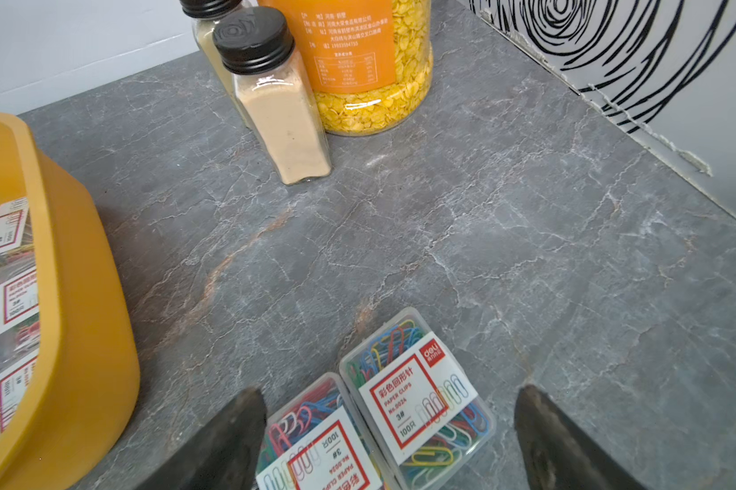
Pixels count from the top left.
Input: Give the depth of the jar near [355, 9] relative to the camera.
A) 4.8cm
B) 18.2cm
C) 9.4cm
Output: B)
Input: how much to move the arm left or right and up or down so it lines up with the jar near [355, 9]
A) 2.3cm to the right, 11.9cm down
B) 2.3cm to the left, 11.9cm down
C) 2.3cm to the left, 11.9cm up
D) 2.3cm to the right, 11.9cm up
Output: C)
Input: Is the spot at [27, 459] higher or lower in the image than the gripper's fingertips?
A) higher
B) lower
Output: B)
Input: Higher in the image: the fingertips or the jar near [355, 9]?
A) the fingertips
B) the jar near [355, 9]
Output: B)
